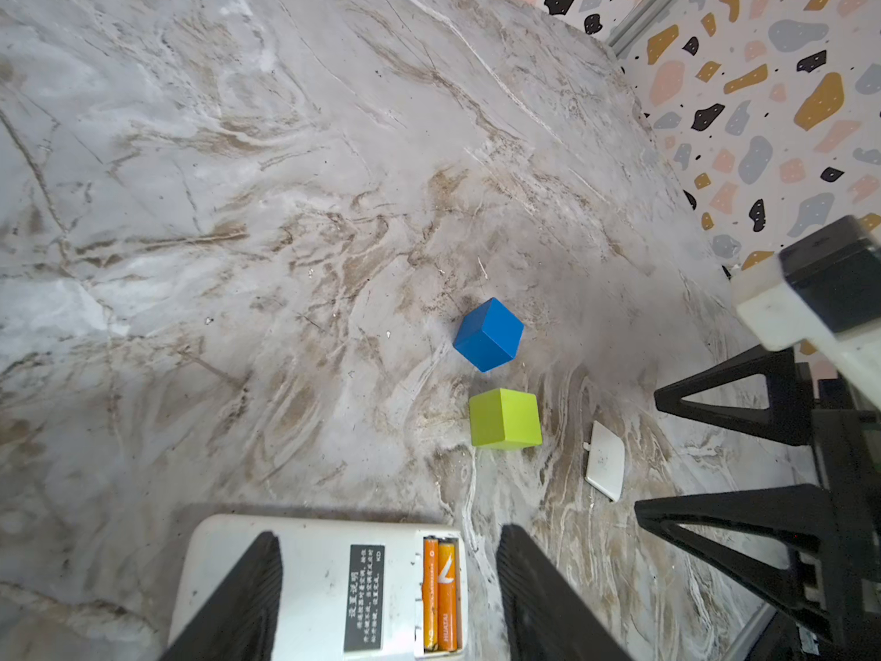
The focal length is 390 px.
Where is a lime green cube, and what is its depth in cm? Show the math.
Pixel: (503, 410)
Opposite edges: (470, 421), (538, 416)
Size in the image = sqrt((538 - 470)^2 + (421 - 416)^2) = 68 px
Real size ≈ 4.1 cm
Depth = focal length * real size / size in the image = 390 * 4.1 / 68 = 23.5 cm
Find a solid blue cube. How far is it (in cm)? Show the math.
Pixel: (487, 340)
Opposite edges: (468, 359), (512, 313)
Size in the image = sqrt((512 - 468)^2 + (359 - 313)^2) = 64 px
Real size ≈ 4.1 cm
Depth = focal length * real size / size in the image = 390 * 4.1 / 64 = 25.0 cm
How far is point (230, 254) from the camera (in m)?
0.216
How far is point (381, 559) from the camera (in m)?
0.181
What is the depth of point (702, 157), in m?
0.635
